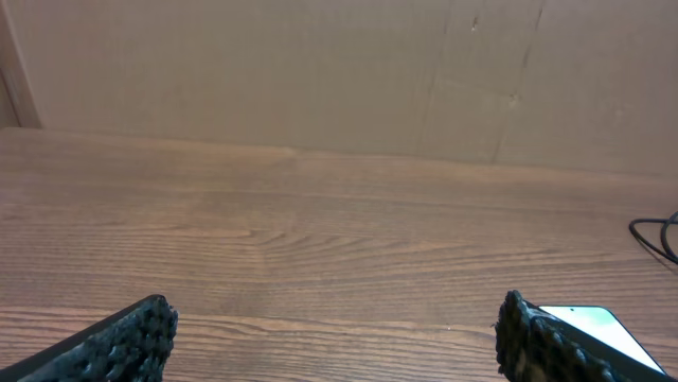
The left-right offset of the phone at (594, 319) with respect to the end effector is 235mm right.
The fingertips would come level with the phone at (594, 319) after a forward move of 159mm.
